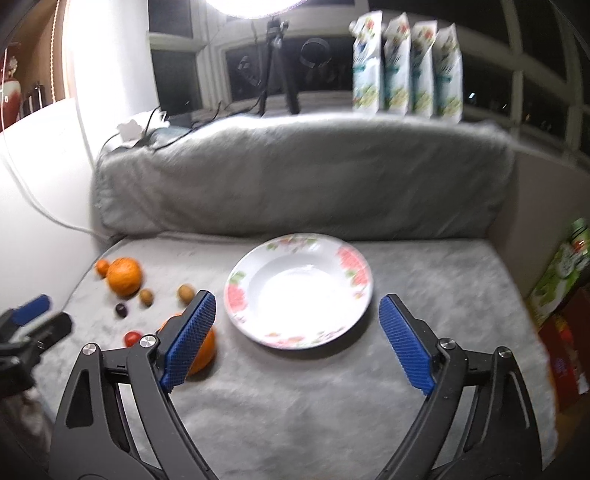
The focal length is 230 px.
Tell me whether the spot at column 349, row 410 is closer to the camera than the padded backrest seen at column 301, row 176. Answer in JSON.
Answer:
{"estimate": true}
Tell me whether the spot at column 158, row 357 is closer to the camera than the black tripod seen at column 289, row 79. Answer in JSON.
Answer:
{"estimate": true}
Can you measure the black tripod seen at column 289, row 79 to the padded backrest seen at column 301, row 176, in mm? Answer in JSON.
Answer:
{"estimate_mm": 192}
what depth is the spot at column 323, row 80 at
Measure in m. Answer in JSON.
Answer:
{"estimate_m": 0.859}
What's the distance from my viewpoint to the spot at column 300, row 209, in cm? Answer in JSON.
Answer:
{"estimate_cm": 34.4}
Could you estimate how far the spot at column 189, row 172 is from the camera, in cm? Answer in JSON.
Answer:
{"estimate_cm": 32.9}
